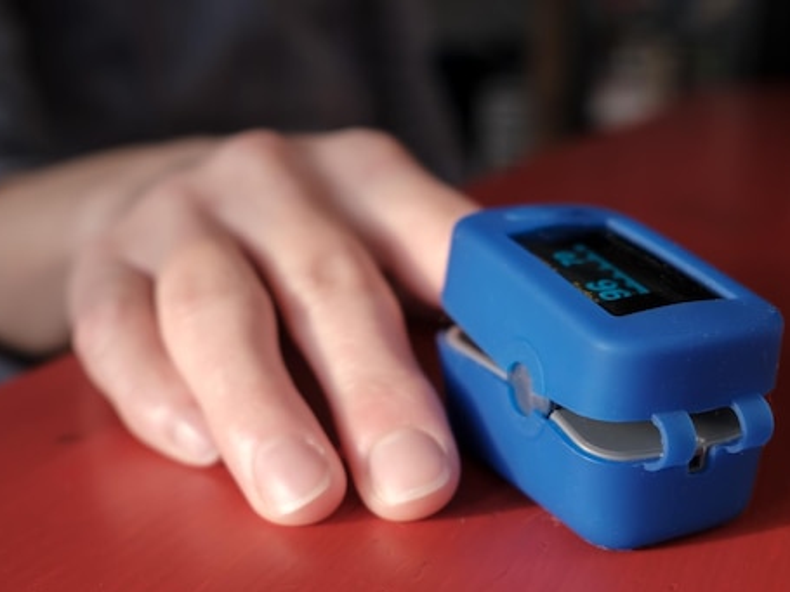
**Question:** What's the camera's distance to the oximeter display screen @ x=612, y=268 (meters)?
**Answer:** 0.240 metres

**Question:** how far apart the spot at x=754, y=587 and the oximeter casing @ x=605, y=372
Measure in meters.
**Answer:** 0.039 metres

**Question:** Which is the closer of the two, the oximeter casing @ x=605, y=372 or the spot at x=120, y=334?
**Answer:** the oximeter casing @ x=605, y=372

**Question:** Give the depth of the spot at x=264, y=372 relative to the camera. Measure in meters.
**Answer:** 0.245 metres

**Question:** Tell me: the spot at x=754, y=587 or the spot at x=372, y=184, which is nearer the camera?
**Answer:** the spot at x=754, y=587

